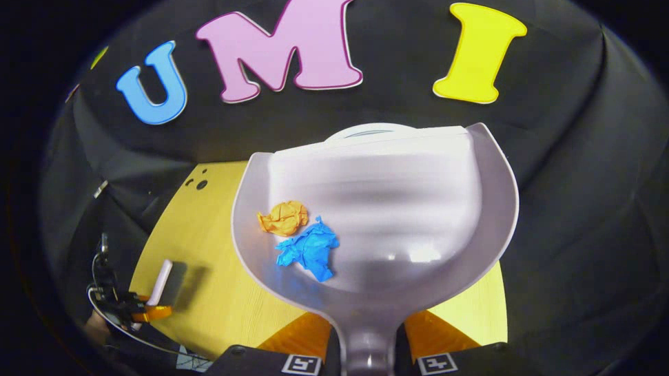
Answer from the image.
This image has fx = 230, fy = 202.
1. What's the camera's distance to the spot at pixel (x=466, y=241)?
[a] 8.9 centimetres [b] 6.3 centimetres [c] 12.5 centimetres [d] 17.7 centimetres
[c] 12.5 centimetres
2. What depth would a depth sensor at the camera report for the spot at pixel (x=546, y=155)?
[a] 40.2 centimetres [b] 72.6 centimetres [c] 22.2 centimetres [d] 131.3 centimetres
[a] 40.2 centimetres
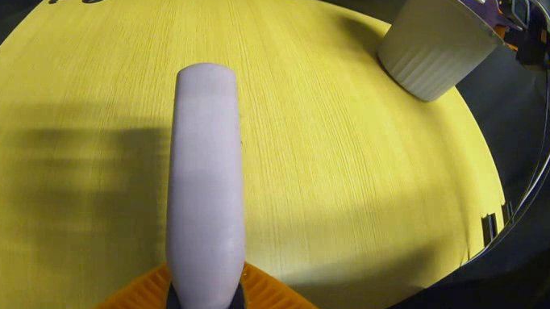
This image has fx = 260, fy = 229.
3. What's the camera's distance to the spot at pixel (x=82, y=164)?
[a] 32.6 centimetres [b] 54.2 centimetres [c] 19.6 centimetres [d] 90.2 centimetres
[c] 19.6 centimetres
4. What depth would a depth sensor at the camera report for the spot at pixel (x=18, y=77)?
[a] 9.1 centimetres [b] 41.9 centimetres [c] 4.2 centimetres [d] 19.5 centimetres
[d] 19.5 centimetres
